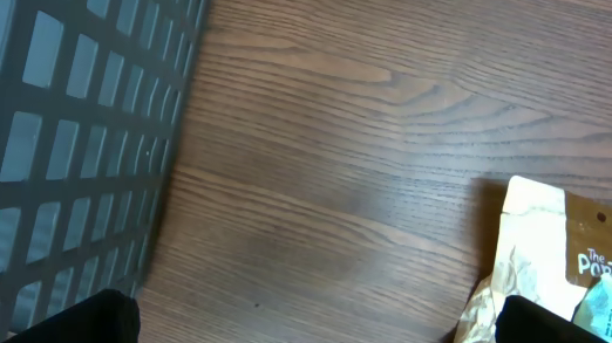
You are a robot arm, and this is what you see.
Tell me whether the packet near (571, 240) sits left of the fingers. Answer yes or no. No
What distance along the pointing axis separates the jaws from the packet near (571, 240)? 141 millimeters
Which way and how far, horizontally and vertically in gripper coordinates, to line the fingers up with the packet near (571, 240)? Right 176 millimeters, down 79 millimeters
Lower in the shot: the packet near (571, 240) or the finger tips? The finger tips
